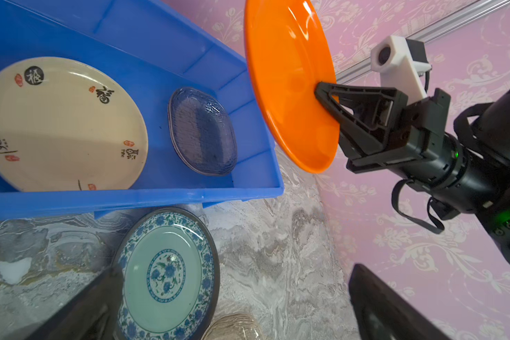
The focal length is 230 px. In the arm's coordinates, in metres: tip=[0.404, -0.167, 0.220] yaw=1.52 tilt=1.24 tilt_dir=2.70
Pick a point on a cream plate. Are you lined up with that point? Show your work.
Cream plate: at (61, 126)
Spot straight below the gripper: (64, 296)
Gap right in the image ≈ -0.057 m
Gap up in the image ≈ 0.139 m
Image right, in the arm's axes = (cos(yaw), sin(yaw)) = (cos(1.52), sin(1.52)) = (0.051, 0.999)
Image up, in the arm's axes = (-sin(yaw), cos(yaw)) = (-0.999, 0.051)
Move = gap right * image right + gap up * image up = -0.057 * (0.051, 0.999) + 0.139 * (-0.999, 0.051) = (-0.142, -0.050) m
New position = tip + move = (0.404, -0.167) + (-0.142, -0.050) = (0.262, -0.217) m
Distance to move = sqrt((-0.142)^2 + (-0.050)^2) = 0.151 m
Lined up (within 0.02 m)? 0.151 >= 0.02, so no
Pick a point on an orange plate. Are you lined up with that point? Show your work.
Orange plate: at (288, 55)
Spot straight below the gripper: (64, 296)
Gap right in the image ≈ 0.045 m
Gap up in the image ≈ 0.158 m
Image right, in the arm's axes = (cos(yaw), sin(yaw)) = (cos(1.52), sin(1.52)) = (0.051, 0.999)
Image up, in the arm's axes = (-sin(yaw), cos(yaw)) = (-0.999, 0.051)
Move = gap right * image right + gap up * image up = 0.045 * (0.051, 0.999) + 0.158 * (-0.999, 0.051) = (-0.156, 0.053) m
New position = tip + move = (0.404, -0.167) + (-0.156, 0.053) = (0.248, -0.114) m
Distance to move = sqrt((-0.156)^2 + 0.053^2) = 0.165 m
Lined up (within 0.02 m)? 0.165 >= 0.02, so no
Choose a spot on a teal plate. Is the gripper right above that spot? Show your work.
Teal plate: at (165, 258)
Spot straight below the gripper: (64, 296)
Gap right in the image ≈ 0.097 m
Gap up in the image ≈ 0.041 m
Image right, in the arm's axes = (cos(yaw), sin(yaw)) = (cos(1.52), sin(1.52)) = (0.051, 0.999)
Image up, in the arm's axes = (-sin(yaw), cos(yaw)) = (-0.999, 0.051)
Move = gap right * image right + gap up * image up = 0.097 * (0.051, 0.999) + 0.041 * (-0.999, 0.051) = (-0.036, 0.099) m
New position = tip + move = (0.404, -0.167) + (-0.036, 0.099) = (0.368, -0.068) m
Distance to move = sqrt((-0.036)^2 + 0.099^2) = 0.105 m
Lined up (within 0.02 m)? 0.105 >= 0.02, so no
